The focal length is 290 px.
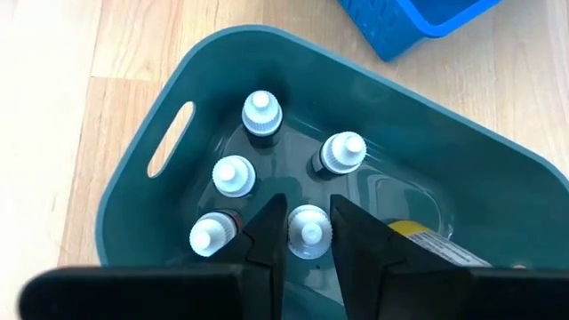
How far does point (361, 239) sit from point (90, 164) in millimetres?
149

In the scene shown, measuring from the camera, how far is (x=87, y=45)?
0.164 m

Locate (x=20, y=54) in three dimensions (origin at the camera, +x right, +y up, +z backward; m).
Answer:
(-0.148, 0.059, -0.161)

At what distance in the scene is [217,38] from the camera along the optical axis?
4.05 inches

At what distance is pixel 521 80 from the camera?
6.74 inches

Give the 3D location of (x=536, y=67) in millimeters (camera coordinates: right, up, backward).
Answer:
(153, 55, -173)

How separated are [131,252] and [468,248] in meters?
0.151

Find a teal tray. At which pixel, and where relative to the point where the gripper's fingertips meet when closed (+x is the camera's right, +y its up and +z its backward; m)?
(142, 186), offset (-0.063, 0.008, 0.001)

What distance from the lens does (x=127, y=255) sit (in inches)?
3.94

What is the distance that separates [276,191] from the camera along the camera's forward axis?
0.503ft

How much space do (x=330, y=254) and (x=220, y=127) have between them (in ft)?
0.285

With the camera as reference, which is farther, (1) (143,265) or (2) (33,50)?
(2) (33,50)

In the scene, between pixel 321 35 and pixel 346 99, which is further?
pixel 321 35

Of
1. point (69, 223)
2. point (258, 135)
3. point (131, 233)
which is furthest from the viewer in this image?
point (69, 223)

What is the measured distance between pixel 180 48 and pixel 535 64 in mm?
212

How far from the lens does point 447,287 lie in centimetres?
4.1

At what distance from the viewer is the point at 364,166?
15.5 cm

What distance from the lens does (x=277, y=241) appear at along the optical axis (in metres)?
0.071
